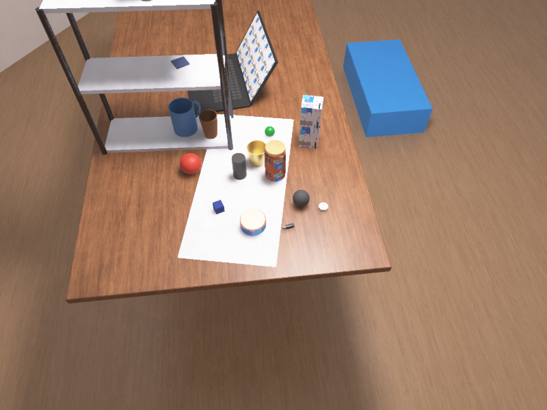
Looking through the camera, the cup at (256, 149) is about 1.58 metres away.
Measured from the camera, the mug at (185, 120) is 1.59 metres away.
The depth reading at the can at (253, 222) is 1.40 metres.
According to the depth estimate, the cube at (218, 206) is 1.44 metres from the camera.
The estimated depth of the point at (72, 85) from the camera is 1.36 metres.
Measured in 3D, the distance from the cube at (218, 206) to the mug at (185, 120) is 0.37 metres.
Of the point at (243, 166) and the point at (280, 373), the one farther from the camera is the point at (280, 373).
